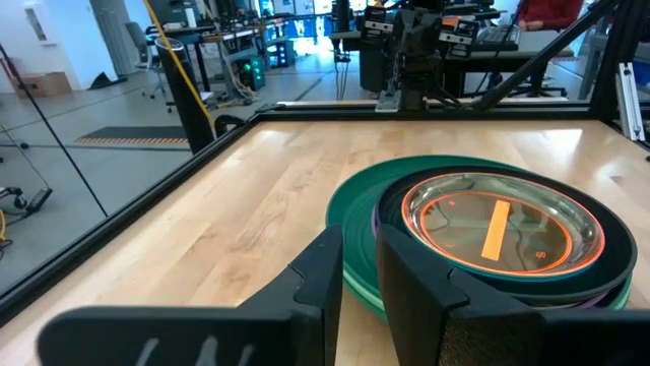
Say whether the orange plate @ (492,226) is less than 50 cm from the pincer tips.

Yes

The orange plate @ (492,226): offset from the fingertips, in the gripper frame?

13.2 cm right, 7.5 cm down, 16.1 cm forward

